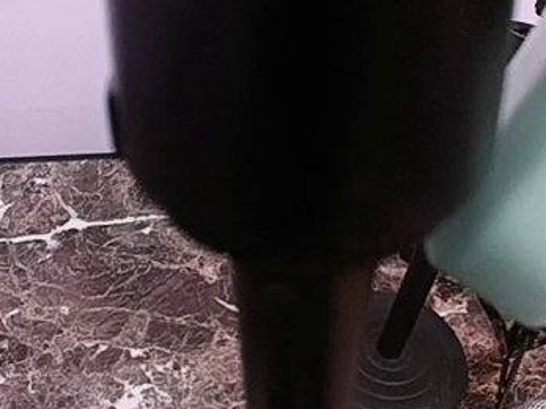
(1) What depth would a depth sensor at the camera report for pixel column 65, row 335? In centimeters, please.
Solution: 32.7 cm
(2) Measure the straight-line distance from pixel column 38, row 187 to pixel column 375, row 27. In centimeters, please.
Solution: 45.0 cm
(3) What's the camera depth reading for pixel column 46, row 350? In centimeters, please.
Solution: 31.7 cm
